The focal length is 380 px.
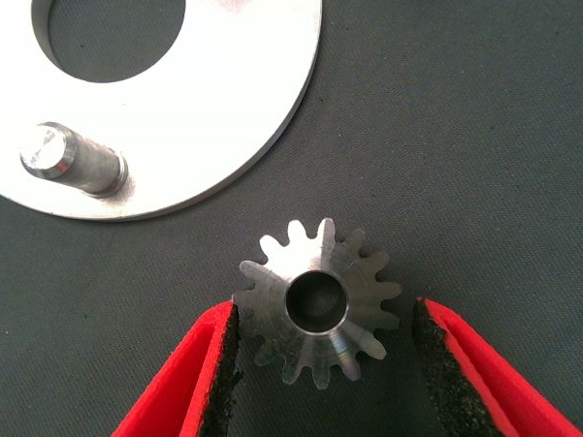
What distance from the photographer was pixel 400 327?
0.361 ft

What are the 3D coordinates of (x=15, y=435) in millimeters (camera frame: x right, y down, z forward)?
(-83, 65, 110)

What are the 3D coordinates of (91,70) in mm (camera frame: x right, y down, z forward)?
(-66, -49, 124)

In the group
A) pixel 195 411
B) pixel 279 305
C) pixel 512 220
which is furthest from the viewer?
pixel 512 220

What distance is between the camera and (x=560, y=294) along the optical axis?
110 millimetres

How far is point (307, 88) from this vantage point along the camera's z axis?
4.75 inches

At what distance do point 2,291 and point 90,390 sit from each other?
42 millimetres

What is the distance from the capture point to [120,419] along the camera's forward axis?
0.360ft

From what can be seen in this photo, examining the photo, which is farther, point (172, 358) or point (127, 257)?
point (127, 257)

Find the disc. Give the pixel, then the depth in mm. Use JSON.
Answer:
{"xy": [223, 104], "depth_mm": 114}

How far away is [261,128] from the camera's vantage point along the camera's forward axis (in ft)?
0.371

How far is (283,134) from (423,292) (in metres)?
0.065

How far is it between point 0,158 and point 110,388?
7.9cm

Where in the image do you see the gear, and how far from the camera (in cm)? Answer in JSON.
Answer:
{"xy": [320, 312], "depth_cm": 10.8}

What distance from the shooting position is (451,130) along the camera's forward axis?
0.385 ft

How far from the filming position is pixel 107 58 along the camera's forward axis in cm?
12.4

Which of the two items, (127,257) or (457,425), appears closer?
(457,425)

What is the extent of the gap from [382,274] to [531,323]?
0.152 ft

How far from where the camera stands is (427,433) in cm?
10.6
